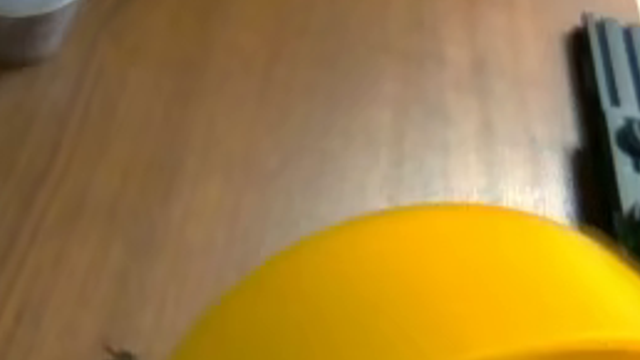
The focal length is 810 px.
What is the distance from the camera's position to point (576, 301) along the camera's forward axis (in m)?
0.090

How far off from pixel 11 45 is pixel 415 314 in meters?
0.428

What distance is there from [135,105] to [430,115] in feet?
0.631

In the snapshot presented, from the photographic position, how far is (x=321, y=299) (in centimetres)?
9.1

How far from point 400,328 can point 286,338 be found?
0.040 feet

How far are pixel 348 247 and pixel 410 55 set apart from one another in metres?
0.483

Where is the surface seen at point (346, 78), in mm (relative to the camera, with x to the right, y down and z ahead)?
(16, -68, 540)

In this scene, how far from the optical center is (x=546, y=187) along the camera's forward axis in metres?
0.528

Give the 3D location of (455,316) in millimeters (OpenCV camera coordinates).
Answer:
(13, 14, 86)

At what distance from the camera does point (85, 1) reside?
0.523 m

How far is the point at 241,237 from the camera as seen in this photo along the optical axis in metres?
0.452

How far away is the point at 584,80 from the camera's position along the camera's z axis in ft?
1.922

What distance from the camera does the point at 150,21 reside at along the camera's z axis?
527mm

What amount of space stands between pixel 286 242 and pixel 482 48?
0.229 metres

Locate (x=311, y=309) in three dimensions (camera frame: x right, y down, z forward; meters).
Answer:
(-0.001, 0.014, 0.090)

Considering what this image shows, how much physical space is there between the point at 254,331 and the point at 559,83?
0.535 m

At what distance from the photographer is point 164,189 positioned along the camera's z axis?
1.498ft

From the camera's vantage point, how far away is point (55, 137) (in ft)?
1.502
